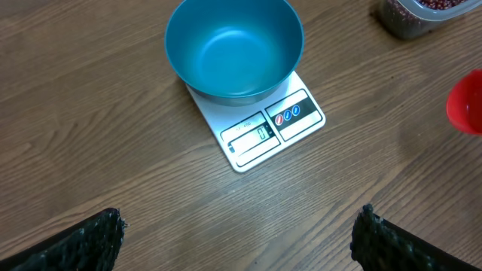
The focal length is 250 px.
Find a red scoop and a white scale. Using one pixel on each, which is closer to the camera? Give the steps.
Red scoop: at (465, 102), depth ≈ 24.9 cm
White scale: at (272, 129), depth ≈ 34.5 cm
Compare the depths: 24.9 < 34.5
Closer: red scoop
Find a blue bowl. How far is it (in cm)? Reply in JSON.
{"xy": [234, 49], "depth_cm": 35.9}
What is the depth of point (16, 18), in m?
0.429
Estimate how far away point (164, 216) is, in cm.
32.5
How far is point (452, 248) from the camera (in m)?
0.315
